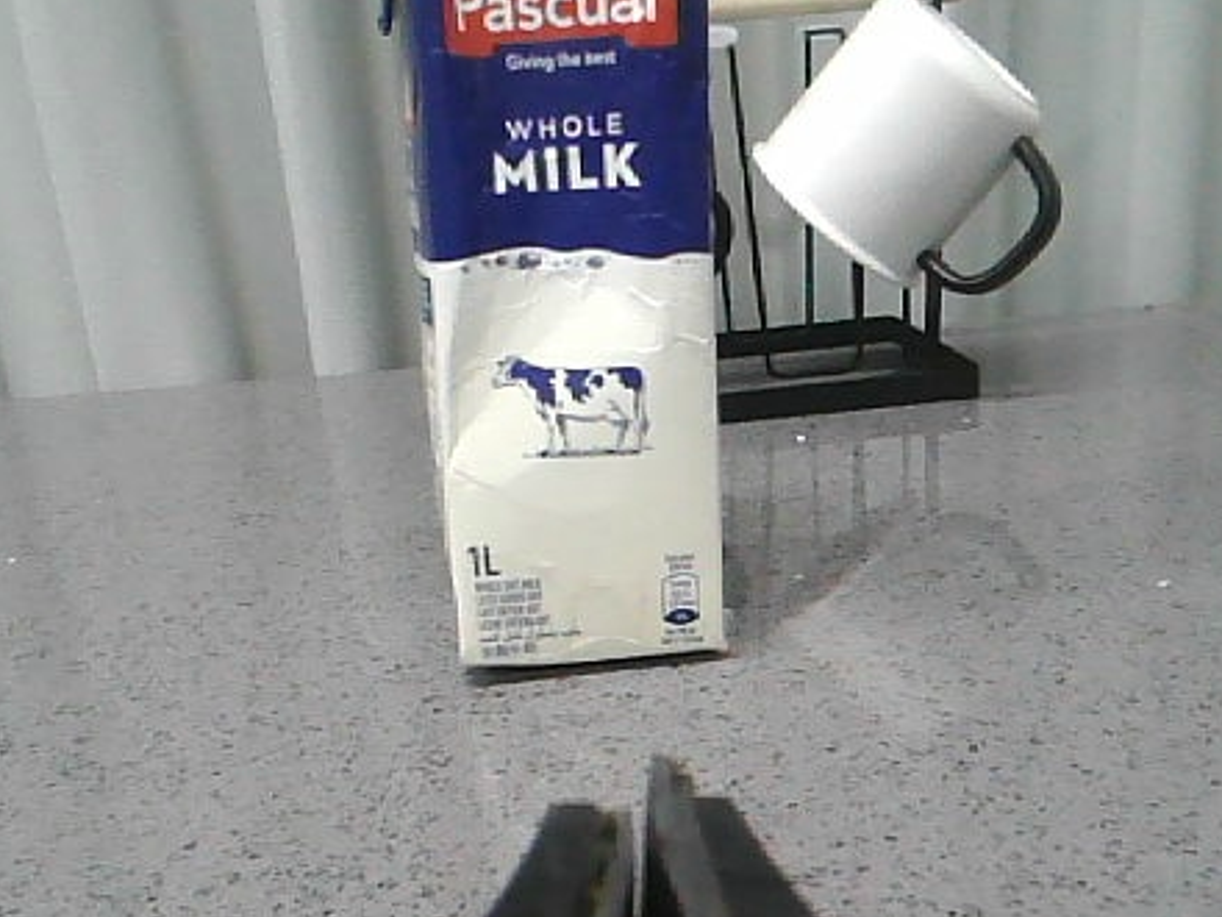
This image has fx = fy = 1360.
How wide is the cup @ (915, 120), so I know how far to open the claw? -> Roughly 11.5 cm.
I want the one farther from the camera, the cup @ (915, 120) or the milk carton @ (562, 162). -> The cup is the more distant one.
